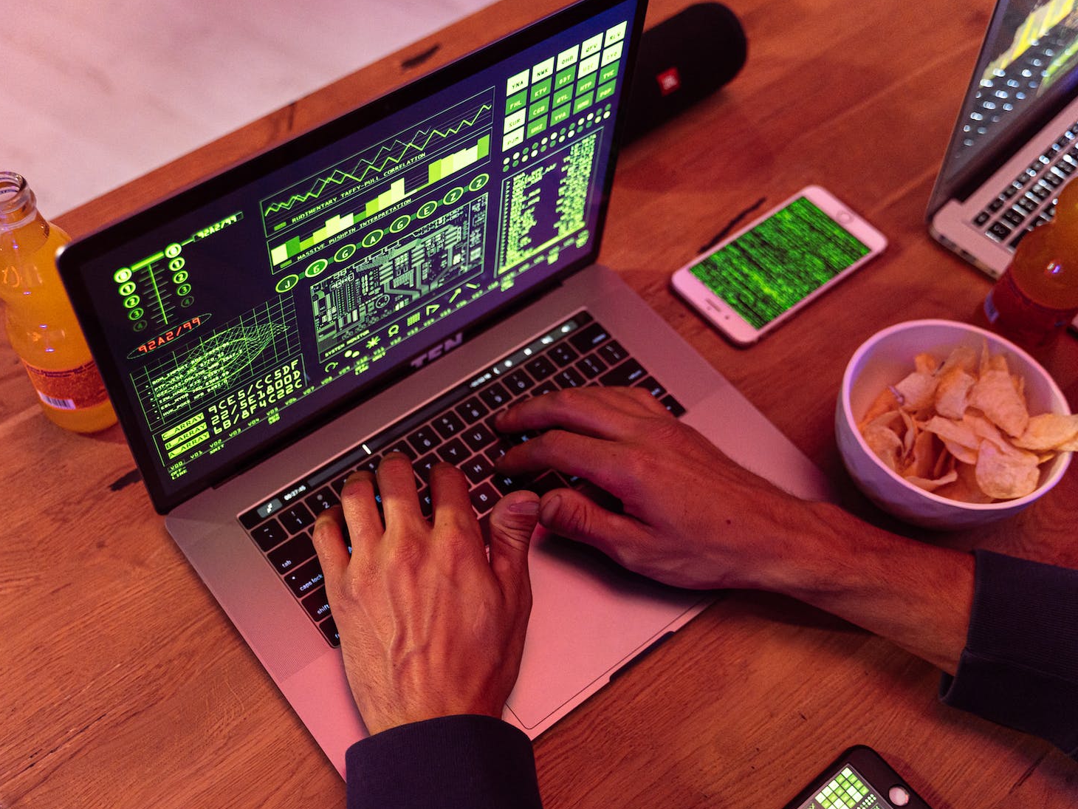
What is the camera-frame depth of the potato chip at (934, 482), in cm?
88.9
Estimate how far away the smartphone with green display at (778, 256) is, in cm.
110.4
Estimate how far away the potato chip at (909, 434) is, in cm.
90.9
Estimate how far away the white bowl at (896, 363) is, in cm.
90.8
